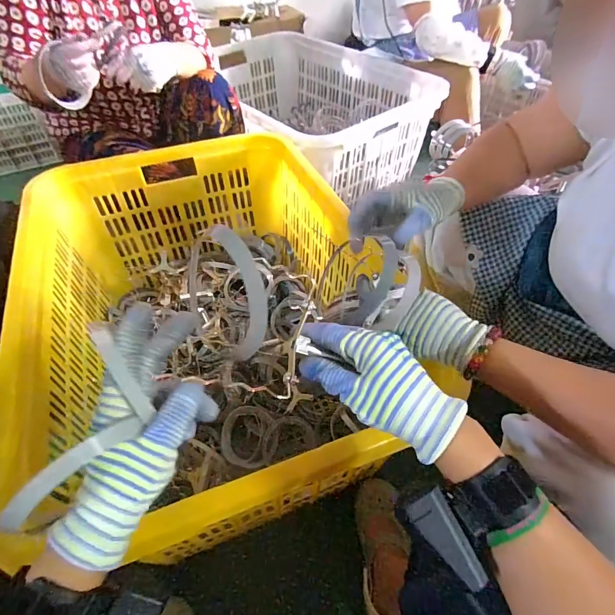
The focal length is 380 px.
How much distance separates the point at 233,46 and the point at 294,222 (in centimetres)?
99.4

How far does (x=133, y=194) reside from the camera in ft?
3.06

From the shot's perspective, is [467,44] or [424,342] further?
[467,44]

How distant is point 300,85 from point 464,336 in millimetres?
1619

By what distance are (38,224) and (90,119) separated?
499mm

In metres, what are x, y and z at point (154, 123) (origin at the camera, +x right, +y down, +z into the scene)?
(-0.456, -0.544, 1.129)

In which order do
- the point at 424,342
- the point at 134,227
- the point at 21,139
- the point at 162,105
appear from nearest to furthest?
the point at 424,342 < the point at 134,227 < the point at 162,105 < the point at 21,139

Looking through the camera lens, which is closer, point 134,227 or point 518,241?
point 518,241

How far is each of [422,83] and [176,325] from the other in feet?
4.43

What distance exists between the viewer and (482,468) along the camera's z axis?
26.2cm

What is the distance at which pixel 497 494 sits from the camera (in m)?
0.25

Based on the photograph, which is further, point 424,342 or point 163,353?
point 424,342

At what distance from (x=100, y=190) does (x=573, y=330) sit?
0.99m

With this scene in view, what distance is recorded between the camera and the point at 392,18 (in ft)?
4.39

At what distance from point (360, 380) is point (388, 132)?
3.469 feet

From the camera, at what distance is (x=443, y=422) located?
10.48 inches

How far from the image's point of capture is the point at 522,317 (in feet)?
2.03

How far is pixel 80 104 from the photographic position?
0.83 metres

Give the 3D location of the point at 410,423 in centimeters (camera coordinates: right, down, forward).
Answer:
(7.4, 8.4, 26.9)

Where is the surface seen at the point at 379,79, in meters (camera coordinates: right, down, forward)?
(0.262, -0.831, 1.394)

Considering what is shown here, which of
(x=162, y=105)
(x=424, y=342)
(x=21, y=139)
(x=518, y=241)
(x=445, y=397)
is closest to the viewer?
(x=445, y=397)

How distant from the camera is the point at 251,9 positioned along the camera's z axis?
1.76 meters

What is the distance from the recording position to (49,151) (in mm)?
1680
